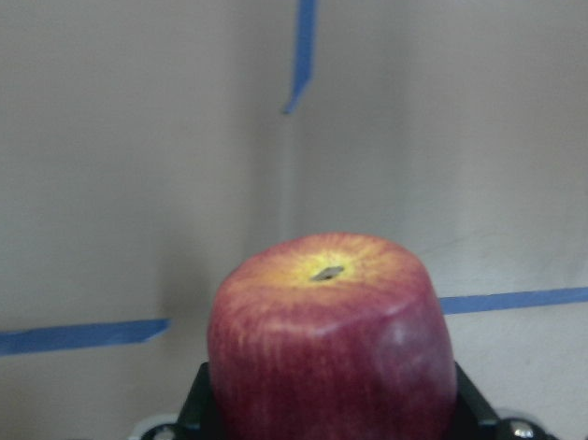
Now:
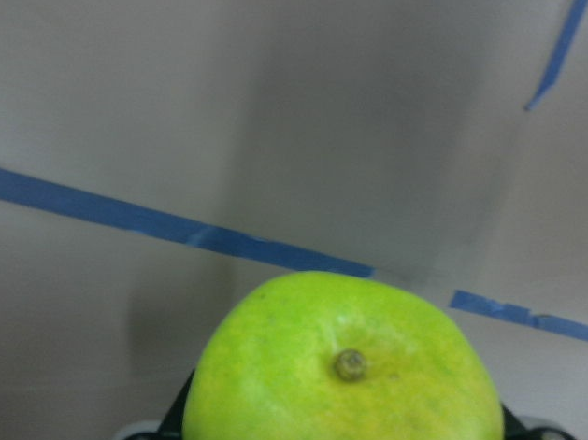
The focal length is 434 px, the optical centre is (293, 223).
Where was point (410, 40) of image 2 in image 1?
[119, 91]
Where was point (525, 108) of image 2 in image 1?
[285, 112]
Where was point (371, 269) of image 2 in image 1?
[167, 320]
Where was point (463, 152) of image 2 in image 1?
[228, 176]
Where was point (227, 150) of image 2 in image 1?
out of view
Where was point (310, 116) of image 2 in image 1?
[32, 196]
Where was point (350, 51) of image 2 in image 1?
[52, 123]
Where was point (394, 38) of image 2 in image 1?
[99, 95]
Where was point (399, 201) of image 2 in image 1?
[172, 244]
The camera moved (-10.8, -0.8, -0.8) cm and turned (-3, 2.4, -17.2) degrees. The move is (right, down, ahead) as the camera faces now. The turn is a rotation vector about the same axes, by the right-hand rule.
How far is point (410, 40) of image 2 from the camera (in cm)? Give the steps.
Same point in image 1: (119, 91)
Lens distortion: small
Corrected for the turn = (119, 91) rotated by (3, -2.4, 17.2) degrees = (146, 13)
Parallax in x = 146 - 410 = -264 px
Pixels from centre = 146 - 293 = -147 px
Depth = (focal length * move right - pixels from centre * move ahead) / parallax = (434 * (-10.8) - (-147) * (-0.8)) / (-264) = (-4687.2 - 117.6) / (-264) = -4804.8 / (-264) = 18.2 cm
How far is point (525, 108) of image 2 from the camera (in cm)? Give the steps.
Same point in image 1: (285, 112)
Lens distortion: small
Corrected for the turn = (285, 112) rotated by (3, -2.4, 17.2) degrees = (304, 88)
Parallax in x = 304 - 525 = -221 px
Pixels from centre = 304 - 293 = 11 px
Depth = (focal length * move right - pixels from centre * move ahead) / parallax = (434 * (-10.8) - 11 * (-0.8)) / (-221) = (-4687.2 - (-8.8)) / (-221) = -4678.4 / (-221) = 21.2 cm
